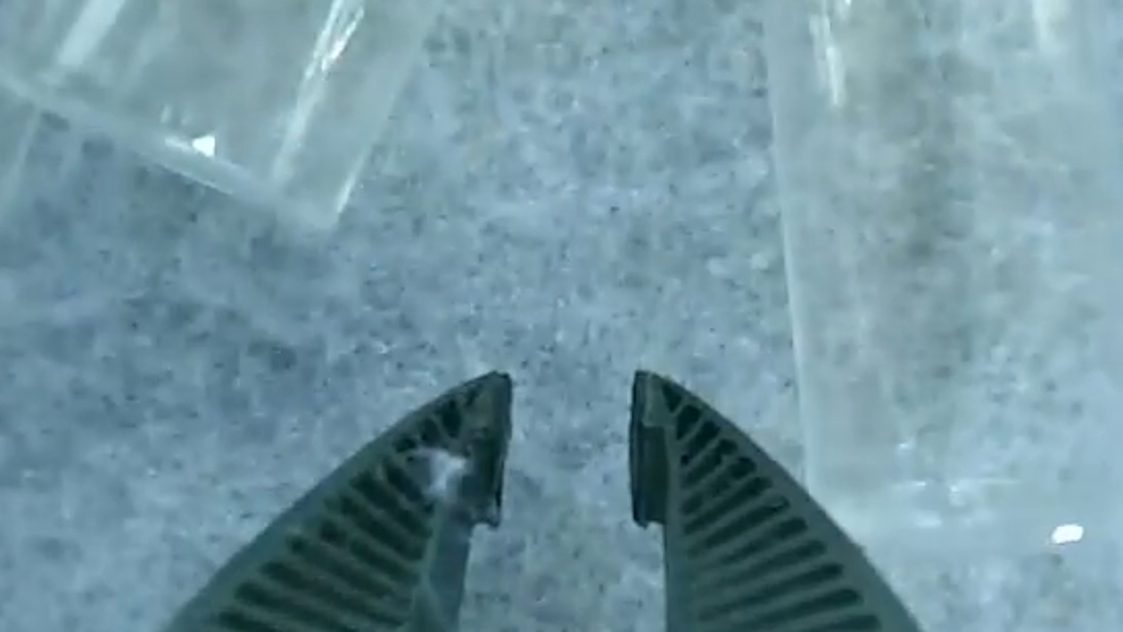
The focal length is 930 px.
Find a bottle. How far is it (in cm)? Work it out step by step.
Position in the image: (979, 393)
Opposite edges: (776, 159), (1113, 127)
Size in the image = √((1113 - 776)² + (159 - 127)²) = 339 px
Physical size ≈ 5.3 cm
Depth = focal length · physical size / size in the image = 930 · 5.3 / 339 = 14.5 cm
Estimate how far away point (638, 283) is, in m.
0.136
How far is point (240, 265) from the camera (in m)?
0.132
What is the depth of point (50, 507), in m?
0.126
